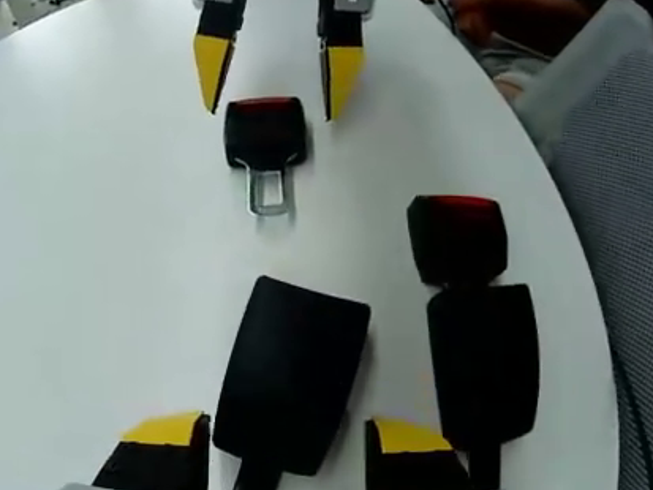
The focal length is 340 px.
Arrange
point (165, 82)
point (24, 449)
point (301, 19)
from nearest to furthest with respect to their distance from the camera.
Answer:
point (24, 449) → point (165, 82) → point (301, 19)

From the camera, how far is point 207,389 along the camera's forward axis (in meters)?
0.140

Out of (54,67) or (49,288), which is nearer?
(49,288)

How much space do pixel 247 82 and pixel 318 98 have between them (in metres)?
0.060

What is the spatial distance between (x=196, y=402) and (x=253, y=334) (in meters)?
0.051

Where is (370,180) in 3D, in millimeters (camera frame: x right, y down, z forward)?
(28, -40, 205)

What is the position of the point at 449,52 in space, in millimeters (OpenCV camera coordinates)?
(139, -205, 303)

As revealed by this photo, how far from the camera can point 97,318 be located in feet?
0.484

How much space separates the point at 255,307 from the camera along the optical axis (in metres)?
0.132

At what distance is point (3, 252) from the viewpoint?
6.12 inches

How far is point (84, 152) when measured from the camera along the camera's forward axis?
0.655ft

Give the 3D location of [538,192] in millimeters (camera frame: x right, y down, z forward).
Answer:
(166, -42, 222)

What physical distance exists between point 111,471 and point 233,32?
211 mm

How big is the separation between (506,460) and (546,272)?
0.394ft

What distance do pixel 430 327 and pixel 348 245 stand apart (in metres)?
0.062

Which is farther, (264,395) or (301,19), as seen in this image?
(301,19)

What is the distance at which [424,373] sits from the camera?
6.10 inches

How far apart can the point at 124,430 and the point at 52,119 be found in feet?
0.908

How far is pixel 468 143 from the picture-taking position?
0.234 metres

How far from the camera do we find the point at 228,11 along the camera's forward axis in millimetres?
156

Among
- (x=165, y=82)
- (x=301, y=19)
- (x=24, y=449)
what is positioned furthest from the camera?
(x=301, y=19)

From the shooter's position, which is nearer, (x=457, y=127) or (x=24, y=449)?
(x=24, y=449)

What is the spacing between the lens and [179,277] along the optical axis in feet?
0.539
